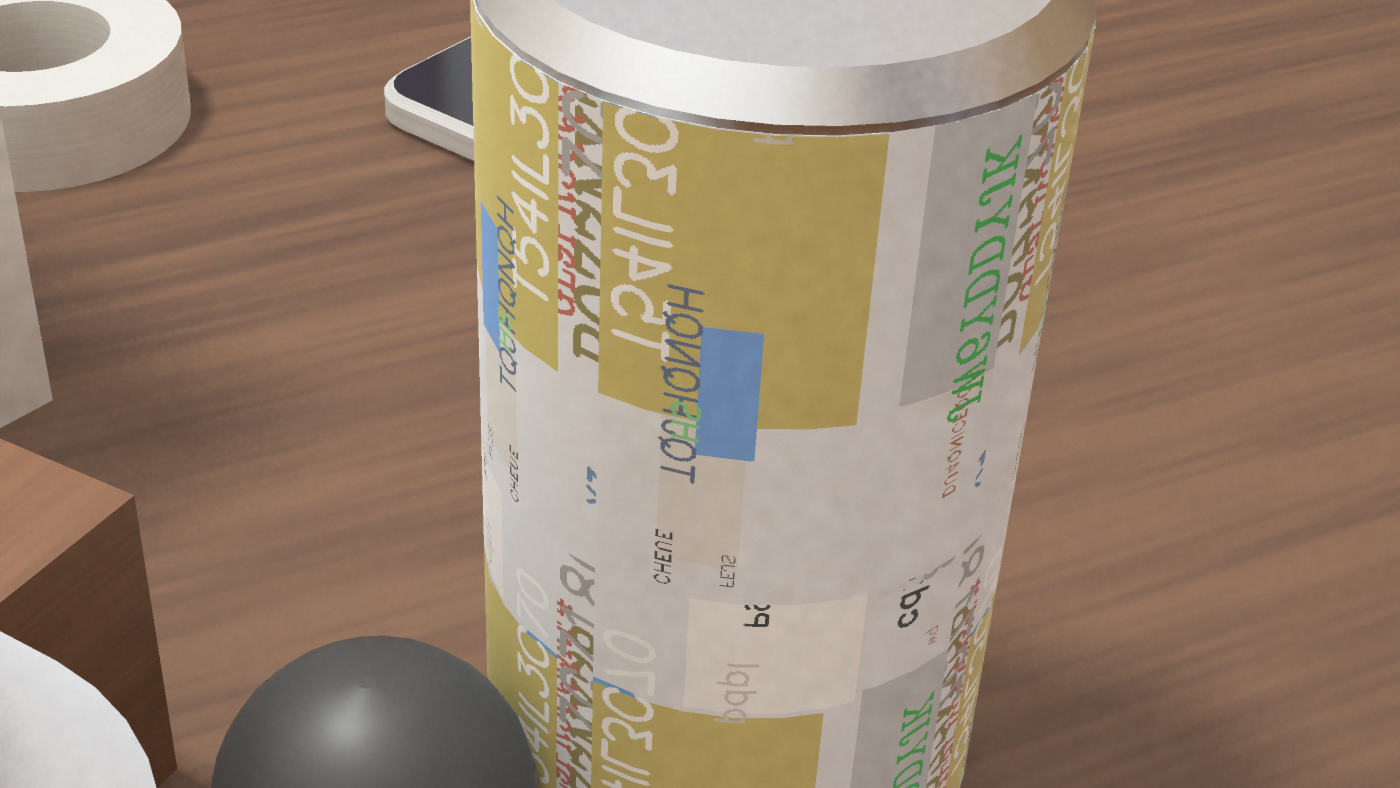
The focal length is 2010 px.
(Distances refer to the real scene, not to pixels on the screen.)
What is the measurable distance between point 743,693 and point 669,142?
0.071 meters

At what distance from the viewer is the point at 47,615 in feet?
0.785

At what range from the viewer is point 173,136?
1.353 ft

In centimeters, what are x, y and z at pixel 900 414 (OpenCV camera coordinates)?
(2.1, 0.2, 21.0)

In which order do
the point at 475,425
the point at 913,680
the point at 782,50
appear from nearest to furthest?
the point at 782,50 < the point at 913,680 < the point at 475,425

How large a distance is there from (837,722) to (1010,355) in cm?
4.9

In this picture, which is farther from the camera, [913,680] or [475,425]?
[475,425]

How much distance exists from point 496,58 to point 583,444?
0.140 ft

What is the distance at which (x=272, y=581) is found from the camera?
30.7cm

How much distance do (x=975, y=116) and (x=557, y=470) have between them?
0.062 meters

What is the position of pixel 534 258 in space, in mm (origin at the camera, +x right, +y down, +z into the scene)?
(-17, -14, 209)

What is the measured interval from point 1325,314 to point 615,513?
0.208 meters

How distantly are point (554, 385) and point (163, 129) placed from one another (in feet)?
0.723

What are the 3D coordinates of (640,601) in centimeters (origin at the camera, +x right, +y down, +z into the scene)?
(-0.7, 2.3, 22.5)

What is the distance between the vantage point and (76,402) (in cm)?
34.1

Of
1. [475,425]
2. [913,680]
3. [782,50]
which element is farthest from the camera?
[475,425]

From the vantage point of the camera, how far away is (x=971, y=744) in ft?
0.940

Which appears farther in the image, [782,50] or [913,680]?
[913,680]

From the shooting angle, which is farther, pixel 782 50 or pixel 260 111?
pixel 260 111

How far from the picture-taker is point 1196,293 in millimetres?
385

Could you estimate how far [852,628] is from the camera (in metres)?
0.227

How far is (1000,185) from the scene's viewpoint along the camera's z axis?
0.199 metres

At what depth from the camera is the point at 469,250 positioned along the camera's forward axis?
385mm
